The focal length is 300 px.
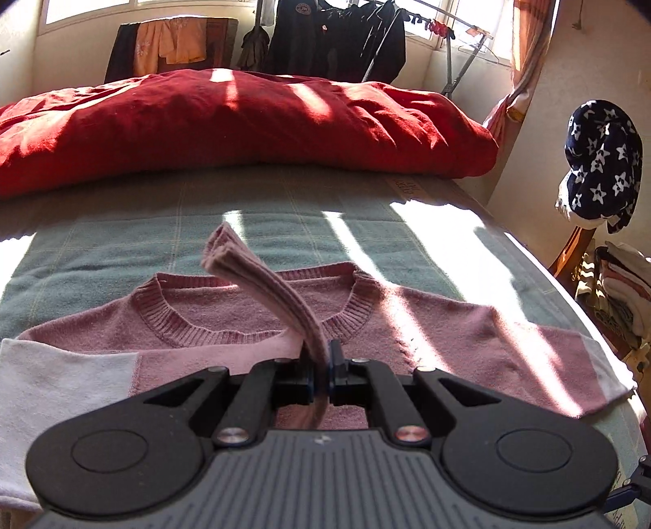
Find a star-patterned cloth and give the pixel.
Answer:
[601, 162]

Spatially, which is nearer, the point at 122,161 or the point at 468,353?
the point at 468,353

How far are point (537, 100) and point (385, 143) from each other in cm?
137.5

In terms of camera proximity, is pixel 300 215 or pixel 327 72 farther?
pixel 327 72

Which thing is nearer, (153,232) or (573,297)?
(153,232)

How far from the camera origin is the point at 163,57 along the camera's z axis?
1.027 meters

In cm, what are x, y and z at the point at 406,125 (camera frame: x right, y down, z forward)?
(17.5, -31.2, 56.3)

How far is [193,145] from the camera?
41.3cm

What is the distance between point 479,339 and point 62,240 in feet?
1.680

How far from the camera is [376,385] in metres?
0.085

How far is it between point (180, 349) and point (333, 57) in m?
1.972

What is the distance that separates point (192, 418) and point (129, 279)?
0.256m

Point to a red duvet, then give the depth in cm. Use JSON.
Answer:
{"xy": [228, 121], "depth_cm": 41.6}

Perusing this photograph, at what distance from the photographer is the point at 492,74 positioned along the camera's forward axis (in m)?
1.409

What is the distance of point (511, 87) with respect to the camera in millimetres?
1298

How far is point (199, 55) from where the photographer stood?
1.095m

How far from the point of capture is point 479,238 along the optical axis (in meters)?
0.467

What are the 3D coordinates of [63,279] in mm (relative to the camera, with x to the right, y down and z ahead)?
(-279, 5, 238)

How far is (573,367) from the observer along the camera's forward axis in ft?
0.891
